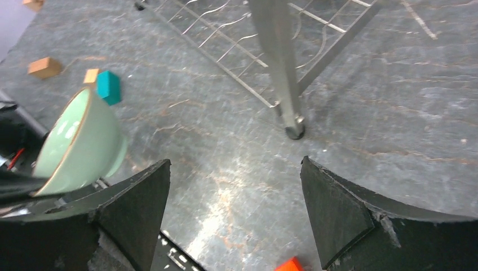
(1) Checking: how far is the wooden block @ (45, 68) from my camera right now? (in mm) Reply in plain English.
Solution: It's 460 mm away.
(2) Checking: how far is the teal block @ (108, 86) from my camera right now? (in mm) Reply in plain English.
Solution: It's 392 mm away.
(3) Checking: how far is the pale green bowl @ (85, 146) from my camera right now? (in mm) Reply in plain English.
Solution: It's 221 mm away.
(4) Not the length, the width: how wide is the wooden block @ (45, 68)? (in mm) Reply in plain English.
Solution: About 36 mm across.
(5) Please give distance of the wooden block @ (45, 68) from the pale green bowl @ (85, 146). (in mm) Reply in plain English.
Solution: Somewhere around 359 mm.
